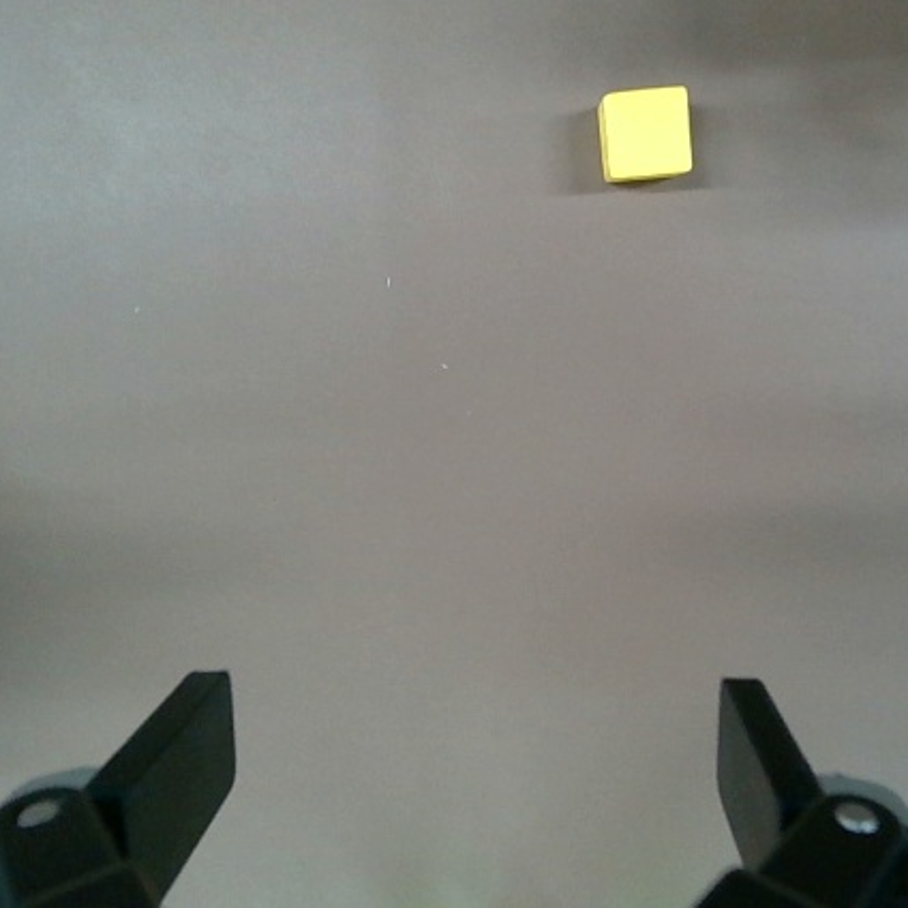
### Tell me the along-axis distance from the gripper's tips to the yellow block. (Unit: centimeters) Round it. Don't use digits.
Thirty-four centimetres.

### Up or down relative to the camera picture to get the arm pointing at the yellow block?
Up.

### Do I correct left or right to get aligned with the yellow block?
Right.

